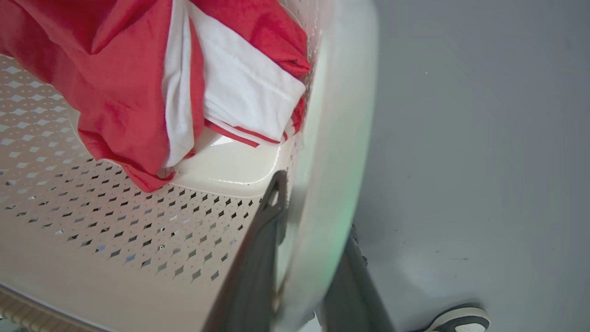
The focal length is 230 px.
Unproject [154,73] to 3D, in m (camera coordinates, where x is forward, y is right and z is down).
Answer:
(0.160, -0.098, -0.063)

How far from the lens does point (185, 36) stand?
0.163m

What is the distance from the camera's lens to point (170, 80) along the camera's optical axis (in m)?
0.168

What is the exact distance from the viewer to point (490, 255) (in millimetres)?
457

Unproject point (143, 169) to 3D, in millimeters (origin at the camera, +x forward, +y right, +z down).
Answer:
(217, -143, 7)

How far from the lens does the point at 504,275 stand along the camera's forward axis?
1.544ft

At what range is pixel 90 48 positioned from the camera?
6.29 inches

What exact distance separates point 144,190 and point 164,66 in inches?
5.04

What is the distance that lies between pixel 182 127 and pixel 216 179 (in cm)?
8.0

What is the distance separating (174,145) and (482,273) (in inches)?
24.94

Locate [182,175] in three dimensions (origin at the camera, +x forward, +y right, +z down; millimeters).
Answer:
(249, -121, 14)

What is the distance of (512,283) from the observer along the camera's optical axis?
18.66 inches

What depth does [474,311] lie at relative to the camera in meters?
0.477

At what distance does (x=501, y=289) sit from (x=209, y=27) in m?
0.719

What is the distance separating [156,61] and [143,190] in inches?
5.17

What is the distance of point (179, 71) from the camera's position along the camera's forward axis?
0.556 feet

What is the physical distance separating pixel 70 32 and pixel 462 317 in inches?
29.41

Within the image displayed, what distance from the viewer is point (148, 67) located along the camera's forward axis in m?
0.159
